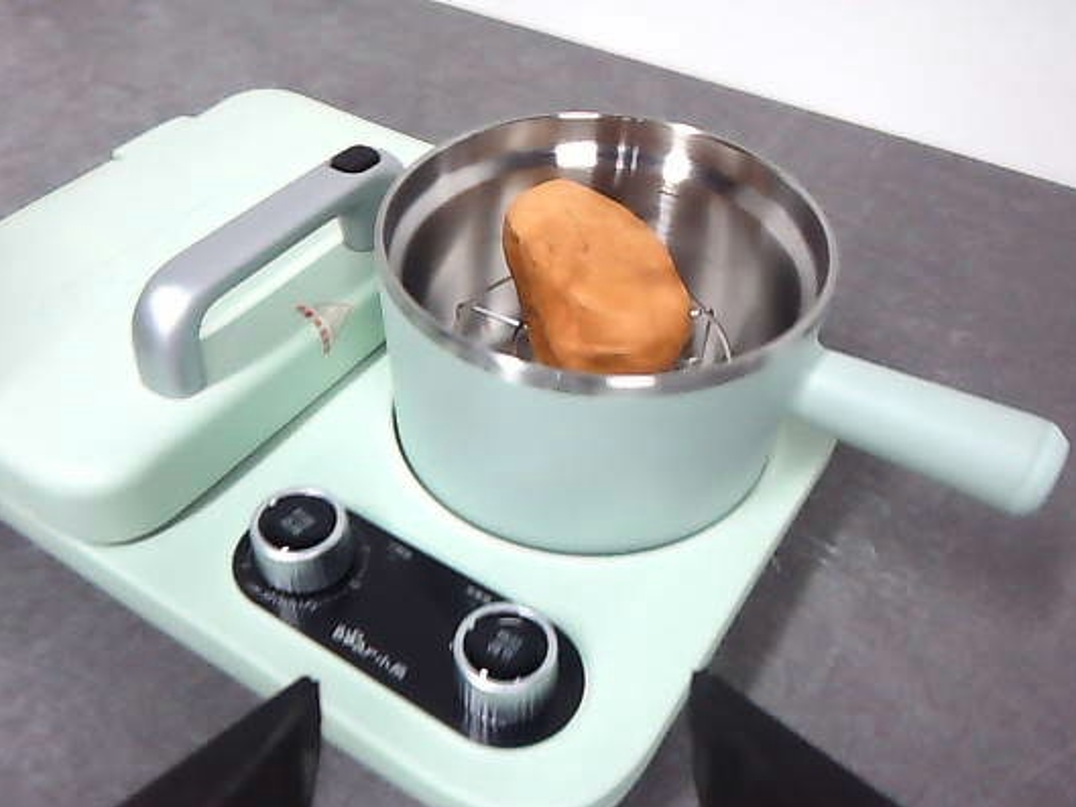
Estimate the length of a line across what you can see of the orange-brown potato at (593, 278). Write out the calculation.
True size ~ 5.4 cm
Endpoints: (522, 300), (670, 256)
Size in pixels = sqrt((670 - 522)**2 + (300 - 256)**2) = 154 px
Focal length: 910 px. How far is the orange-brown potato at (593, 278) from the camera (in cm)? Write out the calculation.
Distance from the camera = focal length * true size / size in pixels = 910 * 5.4 / 154 = 31.9 cm
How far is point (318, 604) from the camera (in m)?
0.312
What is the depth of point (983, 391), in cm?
47.9
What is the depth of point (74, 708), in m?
0.349
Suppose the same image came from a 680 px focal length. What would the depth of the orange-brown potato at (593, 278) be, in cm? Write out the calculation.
Distance from the camera = focal length * true size / size in pixels = 680 * 5.4 / 154 = 23.8 cm
